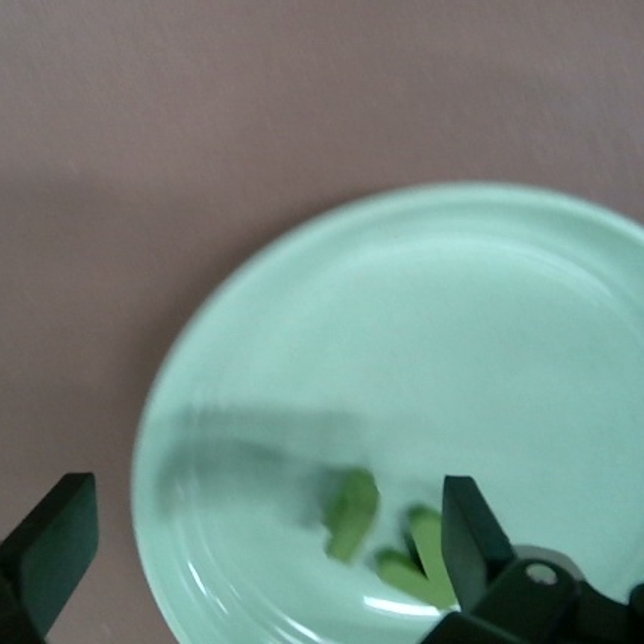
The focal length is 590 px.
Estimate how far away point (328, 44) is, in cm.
17.7
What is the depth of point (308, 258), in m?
0.169
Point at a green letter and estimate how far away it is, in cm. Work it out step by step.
Location: (350, 512)
Edges: (330, 554), (371, 473)
Span in the image = √((371 − 330)² + (554 − 473)²) = 91 px
Real span ≈ 2.9 cm
Depth = focal length × real span / span in the image = 590 × 2.9 / 91 = 18.8 cm
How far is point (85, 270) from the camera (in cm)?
19.1
